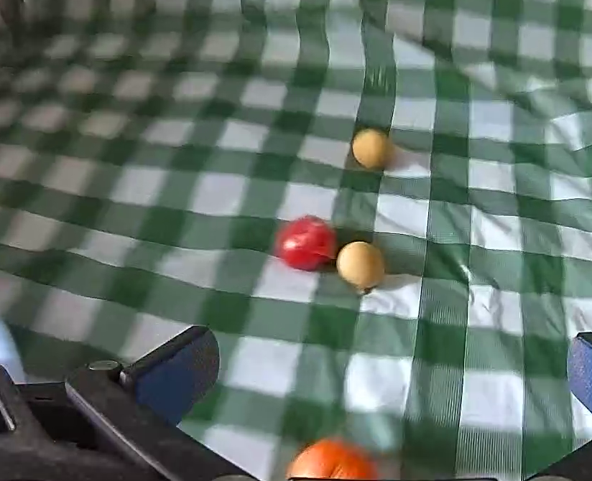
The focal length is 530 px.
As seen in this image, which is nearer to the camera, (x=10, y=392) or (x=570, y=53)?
(x=10, y=392)

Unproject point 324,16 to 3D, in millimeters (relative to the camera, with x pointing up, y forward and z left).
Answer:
(183, 414, -19)

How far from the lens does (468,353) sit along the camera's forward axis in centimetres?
25.9

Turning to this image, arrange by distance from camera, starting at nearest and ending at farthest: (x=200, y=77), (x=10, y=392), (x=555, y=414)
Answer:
(x=10, y=392)
(x=555, y=414)
(x=200, y=77)

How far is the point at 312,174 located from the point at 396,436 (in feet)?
0.588

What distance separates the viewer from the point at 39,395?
86 mm

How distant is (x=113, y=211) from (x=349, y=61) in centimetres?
21.8

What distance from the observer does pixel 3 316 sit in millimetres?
280

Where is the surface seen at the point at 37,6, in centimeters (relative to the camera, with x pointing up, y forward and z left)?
(23.3, 47.7, 28.0)

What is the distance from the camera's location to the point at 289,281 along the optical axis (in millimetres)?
298

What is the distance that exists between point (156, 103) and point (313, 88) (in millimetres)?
127

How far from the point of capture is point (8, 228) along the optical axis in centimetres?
32.4

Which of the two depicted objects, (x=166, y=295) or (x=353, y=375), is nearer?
(x=353, y=375)

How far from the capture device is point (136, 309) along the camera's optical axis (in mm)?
287

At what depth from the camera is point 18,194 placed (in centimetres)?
34.5

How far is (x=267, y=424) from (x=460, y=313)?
0.117m

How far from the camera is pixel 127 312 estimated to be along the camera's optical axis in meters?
0.285

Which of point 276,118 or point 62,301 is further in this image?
point 276,118

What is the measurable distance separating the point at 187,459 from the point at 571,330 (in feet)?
0.833

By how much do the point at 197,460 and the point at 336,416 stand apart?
0.184 metres

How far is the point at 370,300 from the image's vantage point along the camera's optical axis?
0.938 ft

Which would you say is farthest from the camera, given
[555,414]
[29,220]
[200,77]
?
[200,77]

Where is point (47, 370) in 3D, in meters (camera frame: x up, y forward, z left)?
(-0.069, 0.258, 0.134)
